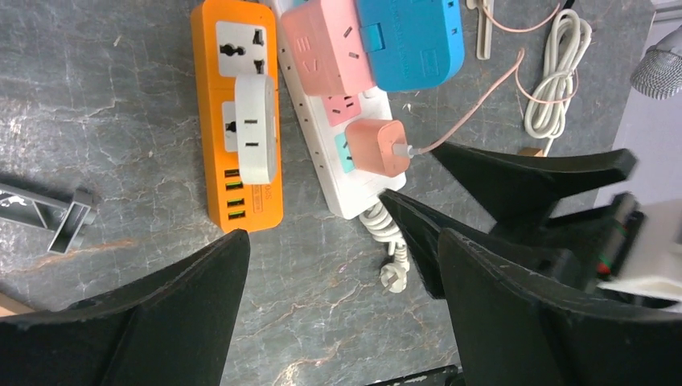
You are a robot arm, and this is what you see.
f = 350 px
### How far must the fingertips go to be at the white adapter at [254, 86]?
Approximately 100 mm.

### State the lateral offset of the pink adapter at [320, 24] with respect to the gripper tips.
13 mm to the left to line up with the pink adapter at [320, 24].

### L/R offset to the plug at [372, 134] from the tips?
I'd say 22 mm to the right.

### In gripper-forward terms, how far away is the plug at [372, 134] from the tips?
It's 120 mm.

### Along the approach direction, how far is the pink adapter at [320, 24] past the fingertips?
126 mm more.

